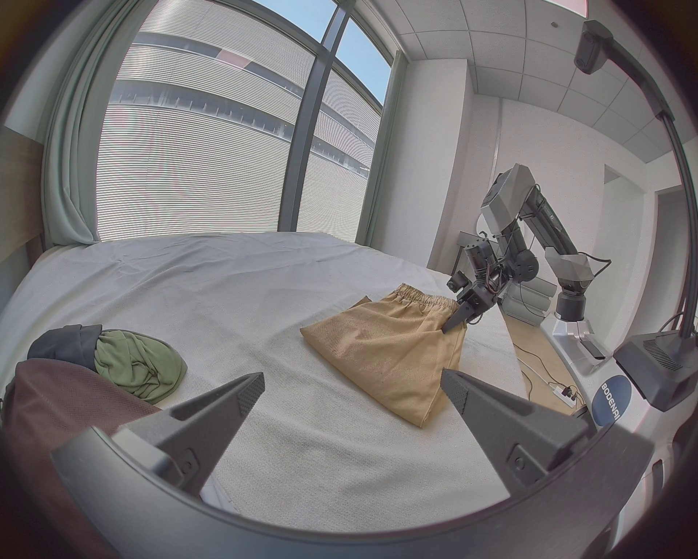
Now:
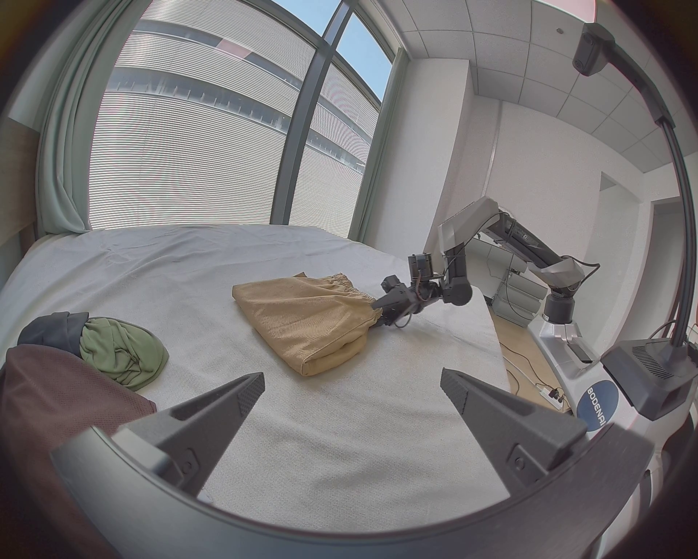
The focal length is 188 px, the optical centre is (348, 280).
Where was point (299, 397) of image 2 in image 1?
[321, 405]
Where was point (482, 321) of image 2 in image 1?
[494, 322]
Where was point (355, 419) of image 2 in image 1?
[378, 424]
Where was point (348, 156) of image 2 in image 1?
[351, 161]
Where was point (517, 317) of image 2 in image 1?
[530, 316]
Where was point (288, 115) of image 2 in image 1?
[291, 122]
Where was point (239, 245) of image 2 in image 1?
[249, 253]
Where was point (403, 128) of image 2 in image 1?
[406, 130]
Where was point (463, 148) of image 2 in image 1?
[466, 148]
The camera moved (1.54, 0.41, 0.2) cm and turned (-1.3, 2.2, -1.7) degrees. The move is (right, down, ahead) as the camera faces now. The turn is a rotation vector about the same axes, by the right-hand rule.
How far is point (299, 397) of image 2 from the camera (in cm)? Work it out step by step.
In image 1: (321, 405)
Lens distortion: too large to triangulate
Depth ≈ 21.2 cm
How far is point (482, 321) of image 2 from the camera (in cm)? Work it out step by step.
In image 1: (494, 322)
Lens distortion: too large to triangulate
Depth ≈ 58.3 cm
